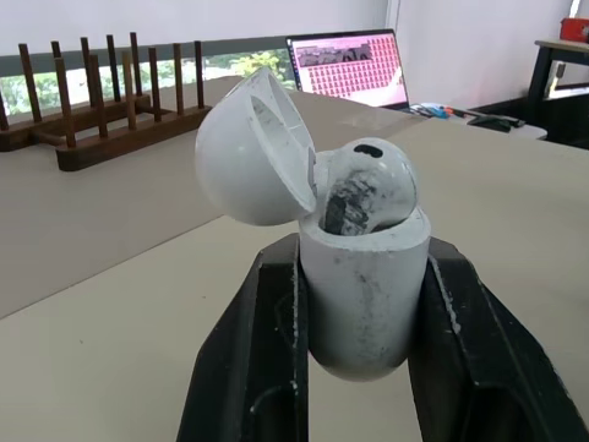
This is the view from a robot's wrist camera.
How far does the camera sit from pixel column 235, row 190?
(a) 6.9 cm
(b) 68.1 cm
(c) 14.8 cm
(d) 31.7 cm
a
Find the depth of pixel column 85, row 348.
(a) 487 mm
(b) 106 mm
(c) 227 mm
c
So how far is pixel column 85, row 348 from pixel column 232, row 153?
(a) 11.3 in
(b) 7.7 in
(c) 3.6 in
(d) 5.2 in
b
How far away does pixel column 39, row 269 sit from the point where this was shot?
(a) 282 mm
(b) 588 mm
a
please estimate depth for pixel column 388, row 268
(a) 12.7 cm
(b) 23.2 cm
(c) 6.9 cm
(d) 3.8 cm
c
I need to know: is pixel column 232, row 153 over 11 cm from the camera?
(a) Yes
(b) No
b
